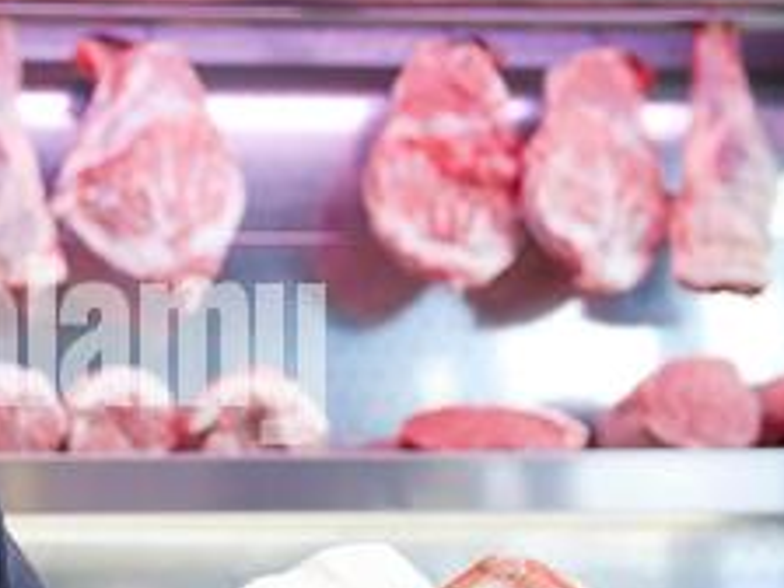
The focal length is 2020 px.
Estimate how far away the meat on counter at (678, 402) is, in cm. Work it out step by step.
Endpoints: (596, 422), (762, 422)
True size ~ 13.3 cm
Apparent size = 762 - 596 = 166 px
Depth = focal length * true size / apparent size = 2020 * 13.3 / 166 = 161.8 cm
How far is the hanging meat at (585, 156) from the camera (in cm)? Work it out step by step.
Endpoints: (597, 47), (597, 295)
True size ~ 21.3 cm
Apparent size = 295 - 47 = 248 px
Depth = focal length * true size / apparent size = 2020 * 21.3 / 248 = 173.5 cm
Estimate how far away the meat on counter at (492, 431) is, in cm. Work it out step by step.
Endpoints: (398, 431), (588, 431)
True size ~ 14.9 cm
Apparent size = 588 - 398 = 190 px
Depth = focal length * true size / apparent size = 2020 * 14.9 / 190 = 158.4 cm
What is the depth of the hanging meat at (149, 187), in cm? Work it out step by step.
Endpoints: (179, 50), (179, 302)
True size ~ 20.7 cm
Apparent size = 302 - 50 = 252 px
Depth = focal length * true size / apparent size = 2020 * 20.7 / 252 = 165.9 cm
